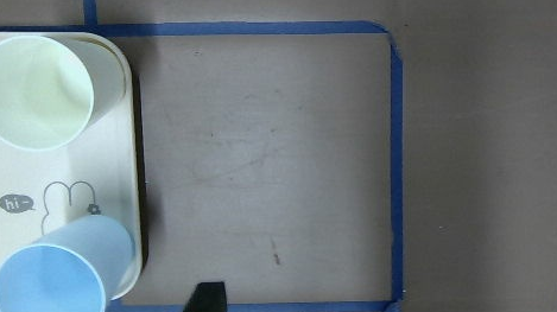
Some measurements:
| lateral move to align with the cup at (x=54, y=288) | Left 250 mm |
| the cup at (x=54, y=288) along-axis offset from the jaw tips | 253 mm |
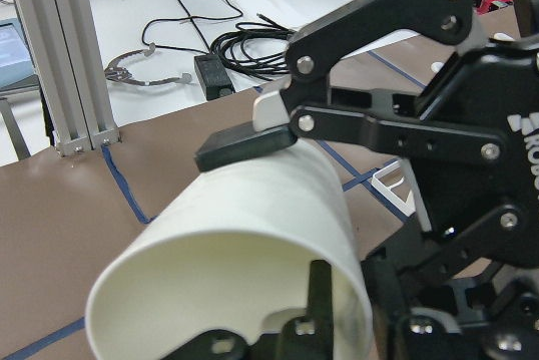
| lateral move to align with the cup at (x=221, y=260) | Left 51 mm |
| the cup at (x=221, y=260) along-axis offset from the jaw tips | 16 mm |
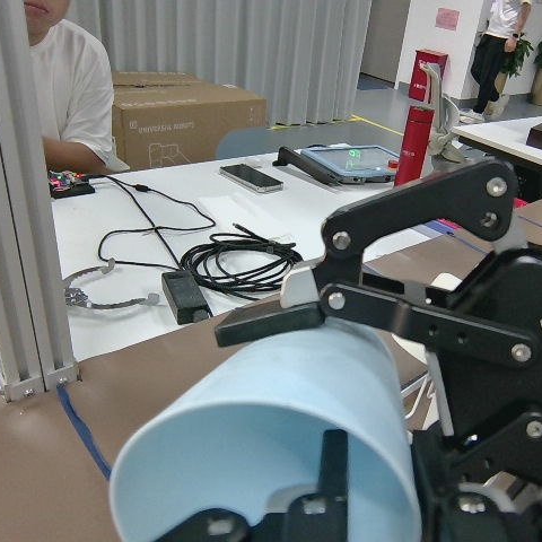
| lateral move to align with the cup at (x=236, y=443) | Left 50 mm |
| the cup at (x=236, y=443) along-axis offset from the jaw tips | 13 mm |
